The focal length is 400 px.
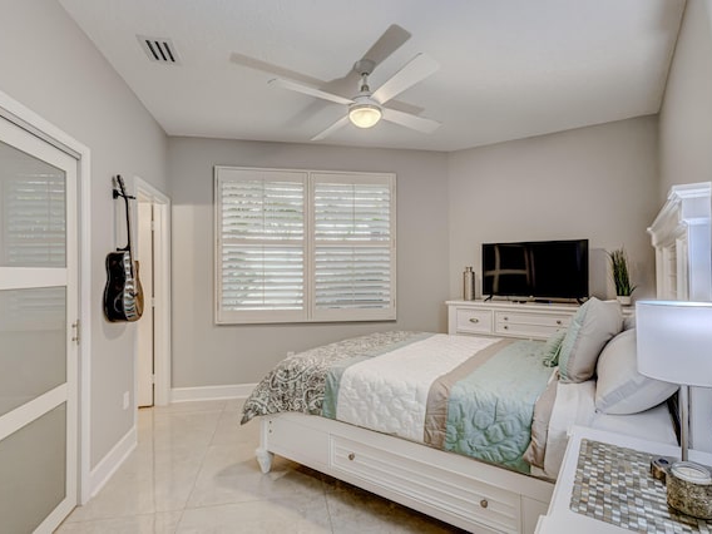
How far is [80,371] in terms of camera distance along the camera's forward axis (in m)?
2.29

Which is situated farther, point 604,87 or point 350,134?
point 350,134

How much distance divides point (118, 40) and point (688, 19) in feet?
10.4

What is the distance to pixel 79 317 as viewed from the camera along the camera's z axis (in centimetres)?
227

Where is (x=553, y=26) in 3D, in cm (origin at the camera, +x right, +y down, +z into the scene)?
(113, -138, 231)

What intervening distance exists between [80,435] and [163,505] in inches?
24.9

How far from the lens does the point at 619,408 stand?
1637 millimetres

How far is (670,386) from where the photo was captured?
5.21 ft

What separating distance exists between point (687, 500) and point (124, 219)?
3350mm

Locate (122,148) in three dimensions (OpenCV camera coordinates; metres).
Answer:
(-1.71, -0.87, 2.87)

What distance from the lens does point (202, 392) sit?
13.4 feet

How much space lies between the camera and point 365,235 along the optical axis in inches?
177

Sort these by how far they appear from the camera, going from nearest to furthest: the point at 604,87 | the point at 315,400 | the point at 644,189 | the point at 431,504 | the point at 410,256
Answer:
the point at 431,504 < the point at 315,400 < the point at 604,87 < the point at 644,189 < the point at 410,256

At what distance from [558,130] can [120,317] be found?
13.9ft

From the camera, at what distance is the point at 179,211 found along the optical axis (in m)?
4.07

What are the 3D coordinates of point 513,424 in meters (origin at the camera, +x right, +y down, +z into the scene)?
(0.68, 0.68, 1.74)

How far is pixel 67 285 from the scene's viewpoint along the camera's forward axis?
216cm

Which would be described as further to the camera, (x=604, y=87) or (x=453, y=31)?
(x=604, y=87)

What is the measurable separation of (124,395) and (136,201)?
1505mm

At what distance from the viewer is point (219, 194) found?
413cm

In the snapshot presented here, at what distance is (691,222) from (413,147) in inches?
129

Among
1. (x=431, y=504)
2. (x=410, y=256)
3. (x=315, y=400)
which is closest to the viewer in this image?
(x=431, y=504)

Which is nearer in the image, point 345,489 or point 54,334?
point 54,334
